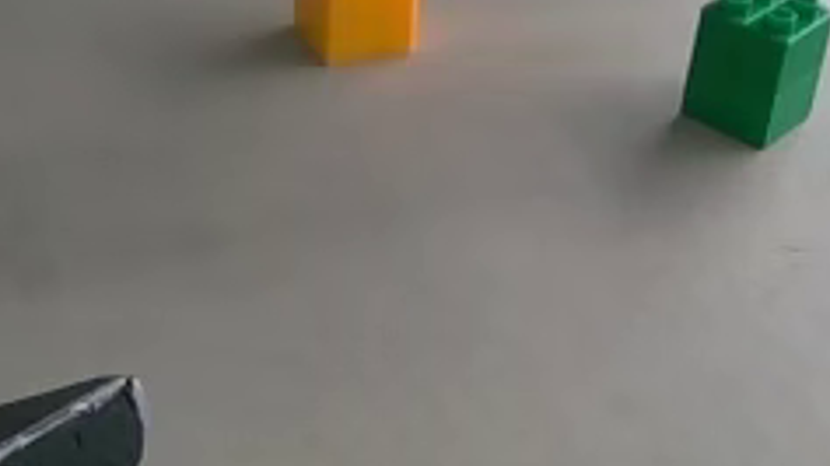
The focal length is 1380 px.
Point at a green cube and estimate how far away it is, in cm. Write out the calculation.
Position in the image: (765, 36)
Endpoints: (693, 45), (816, 75)
Span in pixels = sqrt((816 - 693)**2 + (75 - 45)**2) = 127 px
Real span ~ 3.9 cm
Depth = focal length * real span / span in pixels = 1380 * 3.9 / 127 = 42.4 cm
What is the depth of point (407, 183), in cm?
39.1
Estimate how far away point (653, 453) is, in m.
0.31
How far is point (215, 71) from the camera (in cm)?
42.9
